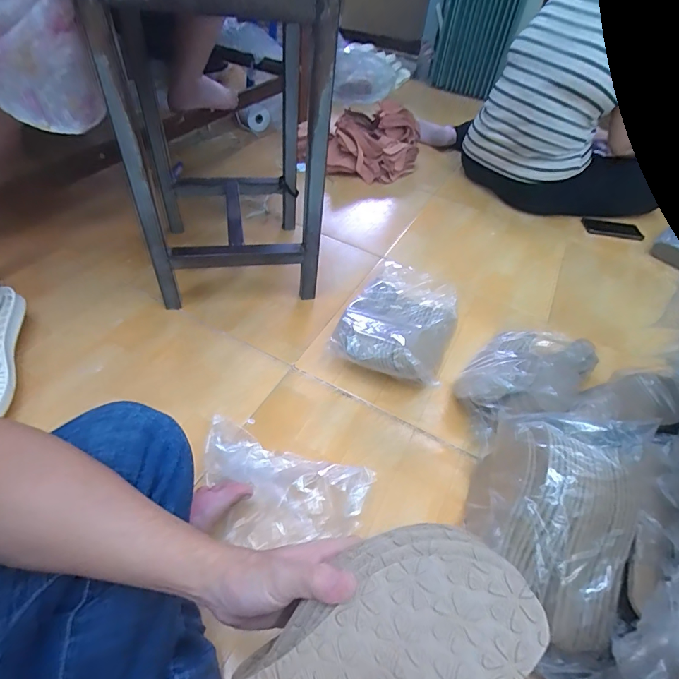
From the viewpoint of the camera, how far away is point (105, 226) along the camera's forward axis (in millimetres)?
983

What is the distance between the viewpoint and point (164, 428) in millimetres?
386

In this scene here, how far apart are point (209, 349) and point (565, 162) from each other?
107.6cm

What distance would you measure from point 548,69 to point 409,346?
88.0 centimetres

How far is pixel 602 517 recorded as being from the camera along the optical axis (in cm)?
43.9

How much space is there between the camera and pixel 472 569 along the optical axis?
0.263 m

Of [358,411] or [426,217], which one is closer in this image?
[358,411]

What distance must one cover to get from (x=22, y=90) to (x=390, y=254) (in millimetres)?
709

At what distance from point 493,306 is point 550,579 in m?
0.575

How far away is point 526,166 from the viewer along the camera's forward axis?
3.744 feet

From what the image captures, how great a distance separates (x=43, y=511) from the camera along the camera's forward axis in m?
0.271

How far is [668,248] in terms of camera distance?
1.100 metres

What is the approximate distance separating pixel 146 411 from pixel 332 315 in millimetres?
468

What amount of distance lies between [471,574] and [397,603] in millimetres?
51

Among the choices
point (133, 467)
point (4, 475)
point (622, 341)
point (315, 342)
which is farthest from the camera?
point (622, 341)

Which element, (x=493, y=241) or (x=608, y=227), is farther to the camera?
(x=608, y=227)

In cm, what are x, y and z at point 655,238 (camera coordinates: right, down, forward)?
(90.7, -29.1, 115.6)

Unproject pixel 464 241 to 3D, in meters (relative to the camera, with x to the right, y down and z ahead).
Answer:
(0.329, -0.258, 1.063)

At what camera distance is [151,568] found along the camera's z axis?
28.8cm

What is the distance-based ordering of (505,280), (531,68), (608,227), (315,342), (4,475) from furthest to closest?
(608,227) → (531,68) → (505,280) → (315,342) → (4,475)

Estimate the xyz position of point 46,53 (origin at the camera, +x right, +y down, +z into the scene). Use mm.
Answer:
(-341, -333, 469)

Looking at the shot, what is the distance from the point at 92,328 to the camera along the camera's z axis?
0.744 metres

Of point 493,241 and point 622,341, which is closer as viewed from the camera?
point 622,341
